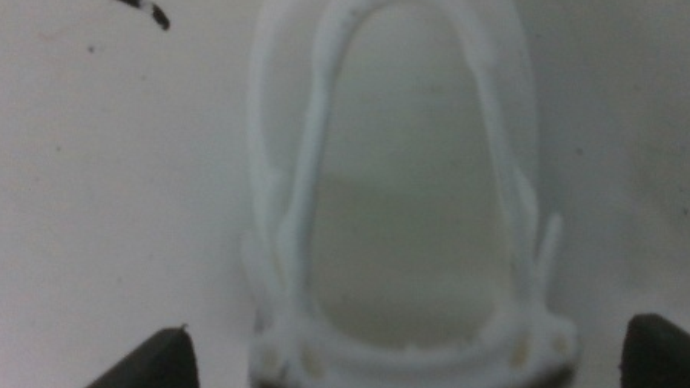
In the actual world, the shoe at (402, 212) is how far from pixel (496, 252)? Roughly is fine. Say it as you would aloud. Two centimetres.
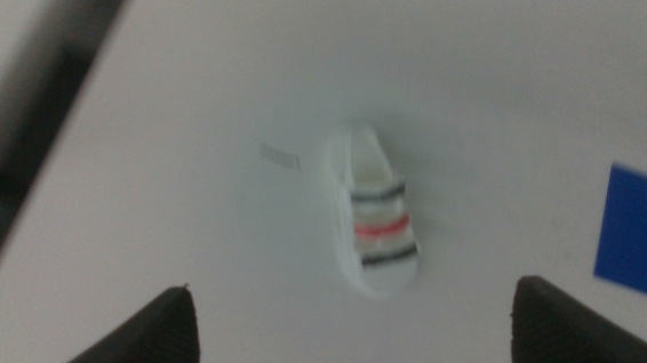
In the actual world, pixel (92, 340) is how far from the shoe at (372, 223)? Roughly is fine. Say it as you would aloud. Nineteen centimetres.
